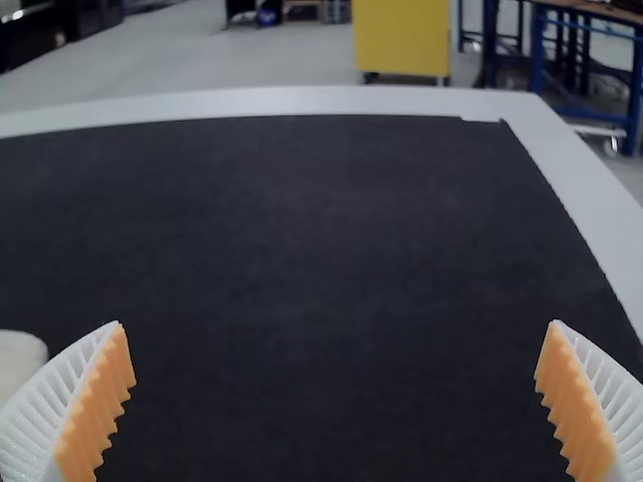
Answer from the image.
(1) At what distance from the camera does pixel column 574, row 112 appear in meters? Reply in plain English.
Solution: Somewhere near 2.94 metres.
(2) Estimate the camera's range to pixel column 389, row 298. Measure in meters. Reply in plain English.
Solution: Around 0.45 metres.
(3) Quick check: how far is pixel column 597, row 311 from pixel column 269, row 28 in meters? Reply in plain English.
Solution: Looks like 6.17 metres.
